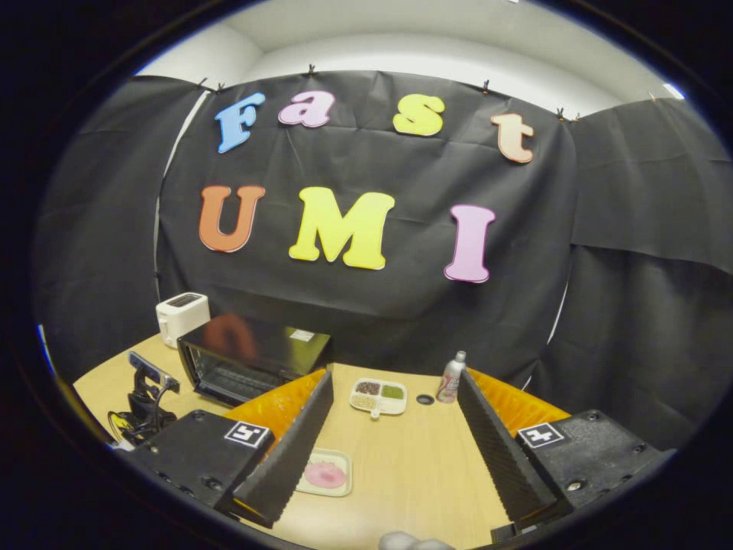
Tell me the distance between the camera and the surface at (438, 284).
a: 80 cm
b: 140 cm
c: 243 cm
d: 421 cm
a
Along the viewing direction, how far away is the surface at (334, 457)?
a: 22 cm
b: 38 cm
b
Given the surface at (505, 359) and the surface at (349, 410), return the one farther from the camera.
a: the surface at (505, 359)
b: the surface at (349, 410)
a
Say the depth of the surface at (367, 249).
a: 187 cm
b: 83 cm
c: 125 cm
b
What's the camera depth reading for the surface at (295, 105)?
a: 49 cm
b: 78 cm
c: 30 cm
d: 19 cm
b
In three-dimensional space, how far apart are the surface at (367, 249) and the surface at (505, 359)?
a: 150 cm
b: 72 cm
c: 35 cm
b
